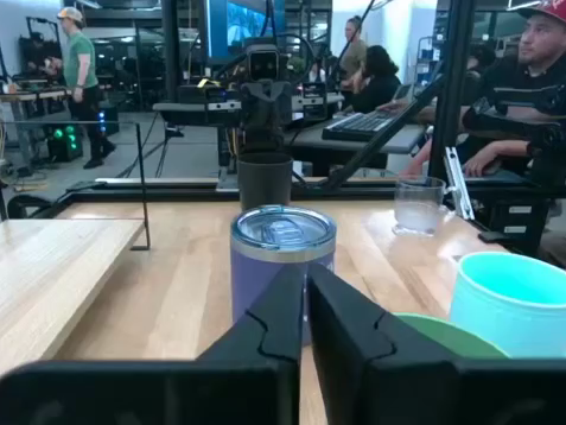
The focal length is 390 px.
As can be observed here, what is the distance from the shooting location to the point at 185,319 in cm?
39.2

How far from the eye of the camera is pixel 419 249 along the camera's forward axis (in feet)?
1.828

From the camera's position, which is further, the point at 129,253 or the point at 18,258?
the point at 129,253

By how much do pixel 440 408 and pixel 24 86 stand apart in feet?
17.794

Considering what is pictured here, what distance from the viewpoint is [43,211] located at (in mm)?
633

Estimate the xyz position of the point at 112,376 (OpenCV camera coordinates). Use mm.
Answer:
(-16, 15, 34)

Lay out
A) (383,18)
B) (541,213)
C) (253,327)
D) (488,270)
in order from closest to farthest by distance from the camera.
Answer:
(253,327)
(488,270)
(541,213)
(383,18)

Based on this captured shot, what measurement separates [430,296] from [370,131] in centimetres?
64.6

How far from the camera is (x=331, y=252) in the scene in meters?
0.347

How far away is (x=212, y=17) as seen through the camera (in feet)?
3.541

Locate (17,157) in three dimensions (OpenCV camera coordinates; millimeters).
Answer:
(-2957, -613, 4132)

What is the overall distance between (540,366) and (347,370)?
0.038 meters

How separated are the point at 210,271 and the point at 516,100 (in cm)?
81.5

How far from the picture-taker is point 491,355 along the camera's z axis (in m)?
0.175

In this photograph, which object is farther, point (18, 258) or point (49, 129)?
point (49, 129)

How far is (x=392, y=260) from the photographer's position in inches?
20.77

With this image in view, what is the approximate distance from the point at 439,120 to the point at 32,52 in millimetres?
5047

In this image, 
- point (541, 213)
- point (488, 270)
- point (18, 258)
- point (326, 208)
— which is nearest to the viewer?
point (488, 270)

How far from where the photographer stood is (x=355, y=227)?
0.637 m

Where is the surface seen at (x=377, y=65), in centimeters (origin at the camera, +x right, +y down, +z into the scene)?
(86.6, -134.3, 356.1)

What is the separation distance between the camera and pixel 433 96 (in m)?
0.719

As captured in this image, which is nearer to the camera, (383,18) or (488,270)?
(488,270)

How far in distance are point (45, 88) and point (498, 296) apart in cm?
542.3
